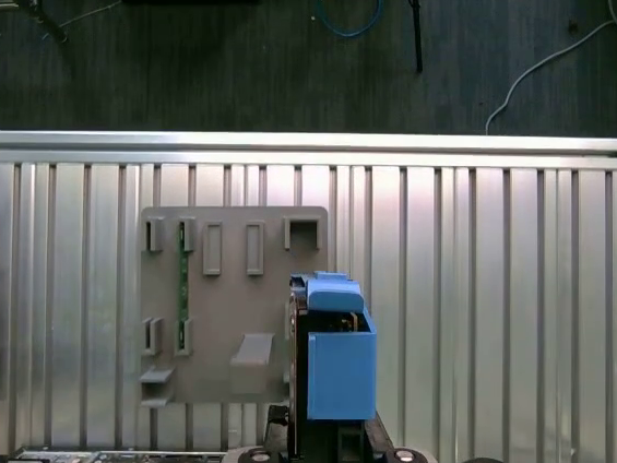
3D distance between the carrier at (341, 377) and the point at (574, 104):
61.1 in
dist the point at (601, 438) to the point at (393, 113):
40.6 in
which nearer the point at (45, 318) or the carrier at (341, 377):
the carrier at (341, 377)
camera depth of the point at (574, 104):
53.6 in
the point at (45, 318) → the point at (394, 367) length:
15.6 in
